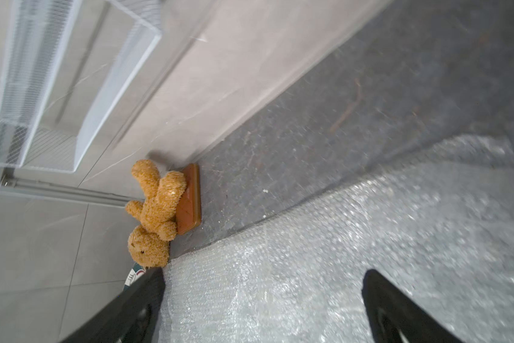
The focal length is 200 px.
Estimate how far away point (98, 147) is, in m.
0.601
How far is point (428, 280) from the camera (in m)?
0.256
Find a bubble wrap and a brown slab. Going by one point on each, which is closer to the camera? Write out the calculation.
Bubble wrap: pixel (458, 228), depth ≈ 25.2 cm
Brown slab: pixel (189, 212), depth ≈ 58.2 cm
Depths: 25.2 < 58.2
Closer to the camera: bubble wrap
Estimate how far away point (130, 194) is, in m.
0.846
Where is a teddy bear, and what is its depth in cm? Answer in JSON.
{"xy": [152, 235], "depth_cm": 60.4}
